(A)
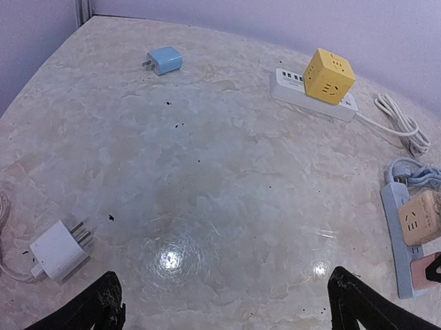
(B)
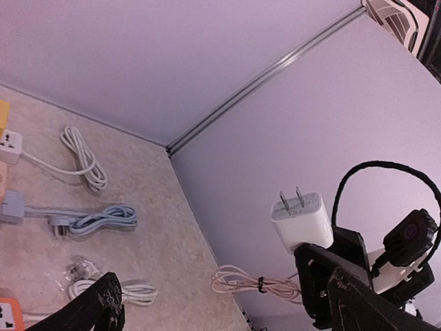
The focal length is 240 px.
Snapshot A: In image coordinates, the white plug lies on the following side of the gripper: left.
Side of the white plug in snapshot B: right.
